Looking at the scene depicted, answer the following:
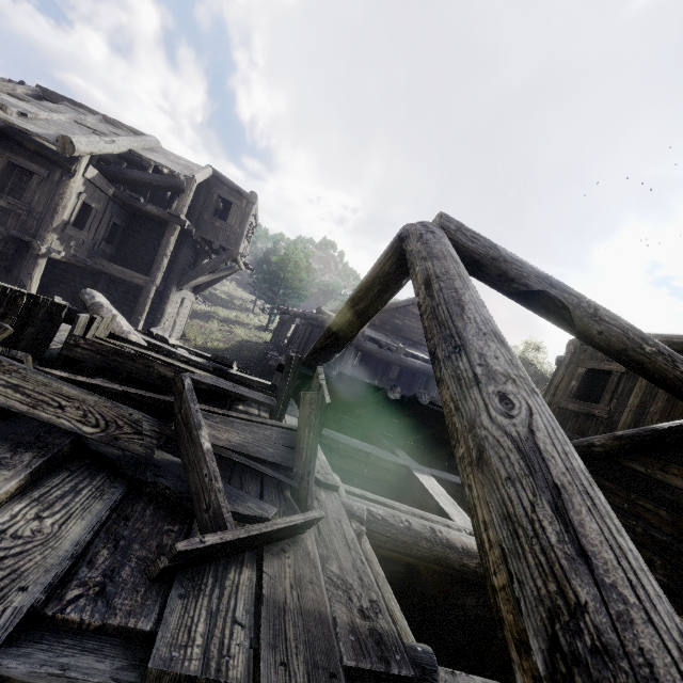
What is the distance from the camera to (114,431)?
1927mm

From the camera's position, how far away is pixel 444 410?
166 centimetres

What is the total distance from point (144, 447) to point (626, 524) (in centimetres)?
627

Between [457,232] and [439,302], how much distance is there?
73.5 inches

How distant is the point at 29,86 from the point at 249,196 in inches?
357

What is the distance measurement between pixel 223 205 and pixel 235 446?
66.9 ft

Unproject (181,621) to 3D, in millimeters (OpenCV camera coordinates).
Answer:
(-623, 1093, 1333)

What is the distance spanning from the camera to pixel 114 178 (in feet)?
42.4

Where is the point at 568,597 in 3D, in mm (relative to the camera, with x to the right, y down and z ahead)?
(561, 632, 845)

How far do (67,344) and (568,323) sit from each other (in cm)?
530

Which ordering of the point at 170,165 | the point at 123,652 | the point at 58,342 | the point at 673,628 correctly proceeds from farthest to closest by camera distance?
1. the point at 170,165
2. the point at 58,342
3. the point at 123,652
4. the point at 673,628

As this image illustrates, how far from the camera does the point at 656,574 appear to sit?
14.2 feet

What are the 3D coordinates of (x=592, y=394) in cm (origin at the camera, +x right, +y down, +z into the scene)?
(743, 156, 1009)

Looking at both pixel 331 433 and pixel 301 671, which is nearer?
pixel 301 671

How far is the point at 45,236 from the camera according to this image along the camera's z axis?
10.4 metres

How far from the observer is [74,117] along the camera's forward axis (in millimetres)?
12758

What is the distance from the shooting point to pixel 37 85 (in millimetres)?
14008

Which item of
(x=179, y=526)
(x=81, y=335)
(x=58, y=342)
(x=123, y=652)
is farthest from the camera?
(x=58, y=342)

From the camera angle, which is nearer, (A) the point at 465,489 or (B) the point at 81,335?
(A) the point at 465,489

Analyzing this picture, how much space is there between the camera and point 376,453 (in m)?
5.58

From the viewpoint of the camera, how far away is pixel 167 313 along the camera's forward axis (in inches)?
622

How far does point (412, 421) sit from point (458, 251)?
4437 millimetres

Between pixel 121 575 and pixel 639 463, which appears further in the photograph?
pixel 639 463
